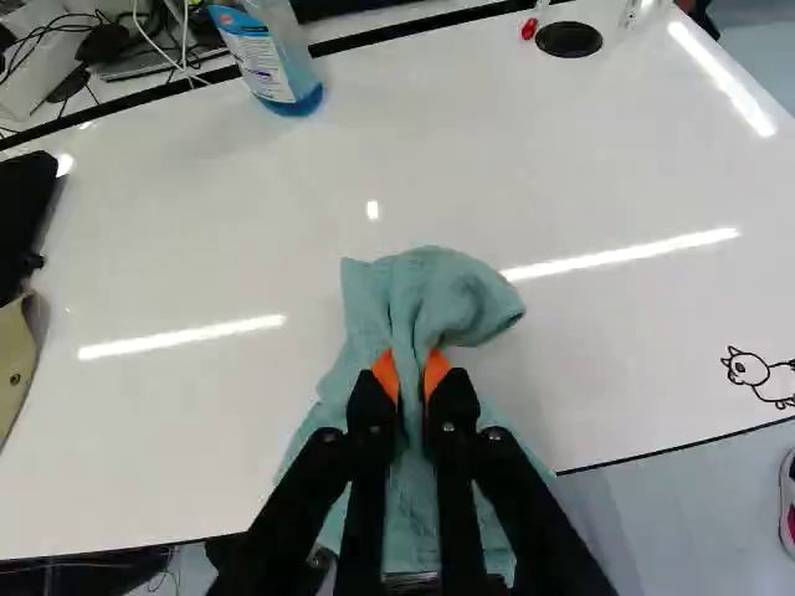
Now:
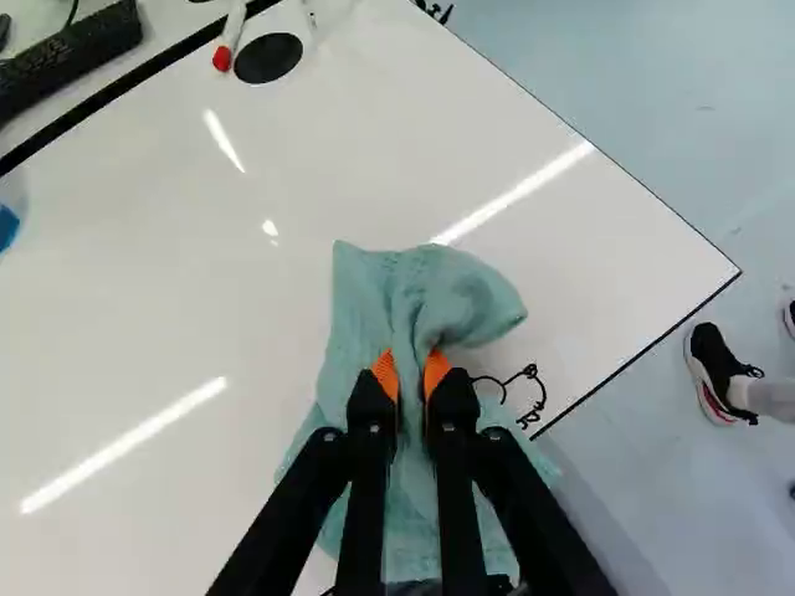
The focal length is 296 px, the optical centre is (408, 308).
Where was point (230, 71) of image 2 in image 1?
[531, 41]
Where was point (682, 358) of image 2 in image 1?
[776, 474]
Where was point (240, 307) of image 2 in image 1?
[520, 223]
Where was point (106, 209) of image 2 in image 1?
[406, 114]
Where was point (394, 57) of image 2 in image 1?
[688, 73]
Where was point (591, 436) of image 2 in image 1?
[653, 511]
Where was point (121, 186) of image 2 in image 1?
[421, 101]
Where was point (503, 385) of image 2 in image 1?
[764, 366]
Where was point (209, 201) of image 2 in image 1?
[501, 135]
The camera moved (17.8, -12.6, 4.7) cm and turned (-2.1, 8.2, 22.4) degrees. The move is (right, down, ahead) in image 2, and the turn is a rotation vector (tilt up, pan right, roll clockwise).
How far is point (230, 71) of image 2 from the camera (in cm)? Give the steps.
Same point in image 1: (531, 41)
Lens distortion: small
Corrected for the turn = (531, 41) rotated by (2.1, -8.2, -22.4) degrees = (376, 8)
Parallax in x = 376 − 230 = 146 px
Pixels from centre = 376 − 408 = -32 px
Depth = (focal length × move right − pixels from centre × move ahead) / parallax = (296 × 17.8 − (-32) × 4.7) / 146 = (5268.8 − (-150.4)) / 146 = 5419.2 / 146 = 37.1 cm
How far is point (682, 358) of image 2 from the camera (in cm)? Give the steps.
Same point in image 1: (776, 474)
Lens distortion: too large to triangulate
Depth ≈ 92.2 cm
